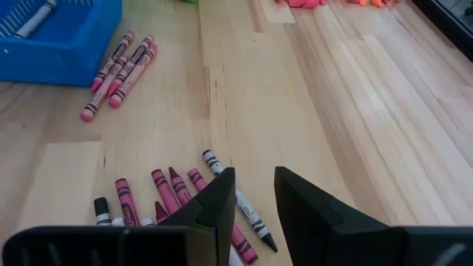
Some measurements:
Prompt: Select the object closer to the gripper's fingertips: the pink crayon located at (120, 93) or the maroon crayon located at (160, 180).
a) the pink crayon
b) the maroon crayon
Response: b) the maroon crayon

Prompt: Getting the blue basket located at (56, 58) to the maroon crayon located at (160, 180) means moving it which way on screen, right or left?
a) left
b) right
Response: b) right

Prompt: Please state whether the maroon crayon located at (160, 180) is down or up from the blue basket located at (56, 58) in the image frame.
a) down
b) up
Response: a) down

